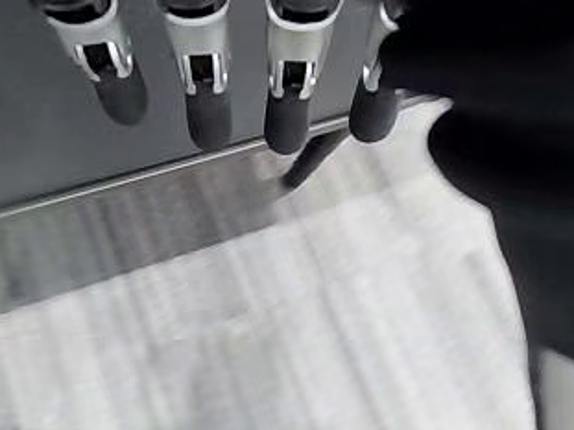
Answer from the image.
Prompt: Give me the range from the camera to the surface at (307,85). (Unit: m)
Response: 0.175 m

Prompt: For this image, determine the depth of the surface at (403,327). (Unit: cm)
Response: 65.2 cm

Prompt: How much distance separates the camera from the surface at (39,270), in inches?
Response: 21.8 in

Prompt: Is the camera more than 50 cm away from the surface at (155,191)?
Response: yes

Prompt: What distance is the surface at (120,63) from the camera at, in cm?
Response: 12.6 cm

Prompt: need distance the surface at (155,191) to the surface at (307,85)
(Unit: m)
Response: 0.475 m

